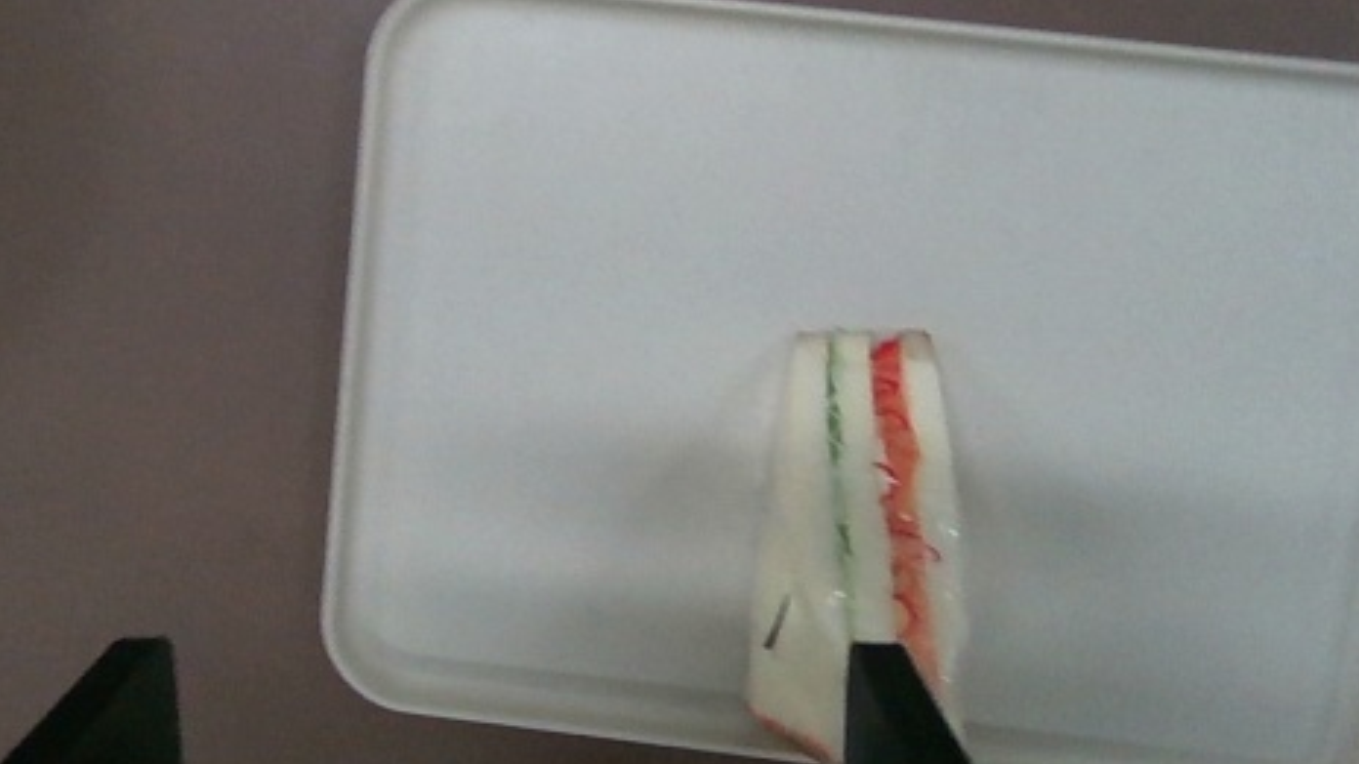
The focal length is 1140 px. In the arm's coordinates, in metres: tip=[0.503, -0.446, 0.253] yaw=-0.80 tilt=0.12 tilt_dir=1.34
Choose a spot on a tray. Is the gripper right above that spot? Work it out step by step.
Tray: pixel (1178, 264)
Spot straight below the gripper: (611, 393)
Error right in the image ≈ 0.196 m
Error up in the image ≈ 0.044 m
Image right, in the arm's axes = (cos(yaw), sin(yaw)) = (cos(-0.80), sin(-0.80)) = (0.697, -0.717)
Image up, in the arm's axes = (-sin(yaw), cos(yaw)) = (0.717, 0.697)
Move = error right * image right + error up * image up = 0.196 * (0.697, -0.717) + 0.044 * (0.717, 0.697) = (0.168, -0.110) m
Goal = tip + move = (0.503, -0.446) + (0.168, -0.110) = (0.671, -0.556) m
Length of the move = sqrt(0.168^2 + (-0.110)^2) = 0.201 m
Lined up (within 0.02 m)? 0.201 >= 0.02, so no
